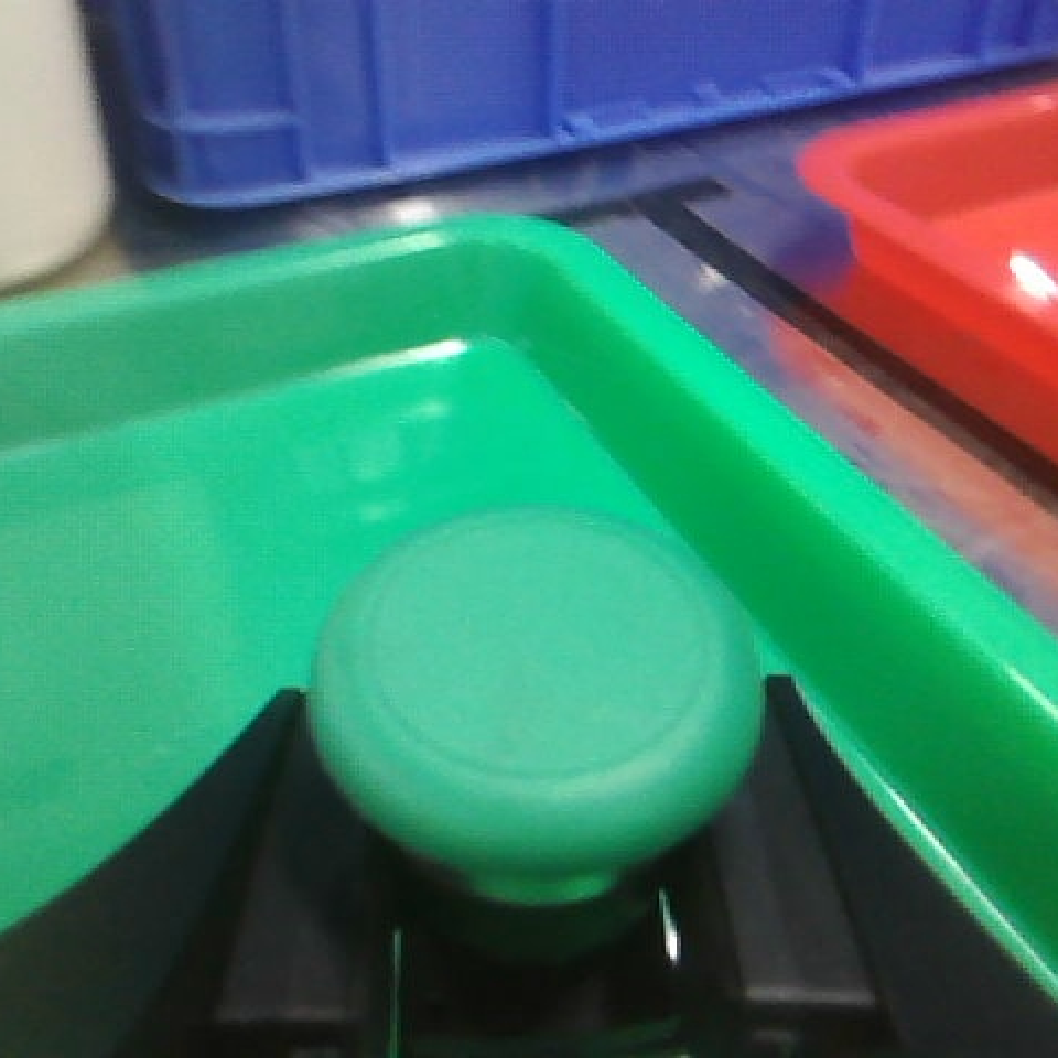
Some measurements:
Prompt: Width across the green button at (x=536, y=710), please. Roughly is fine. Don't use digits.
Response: Three centimetres.

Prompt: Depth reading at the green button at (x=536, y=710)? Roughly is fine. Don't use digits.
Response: Eight centimetres.

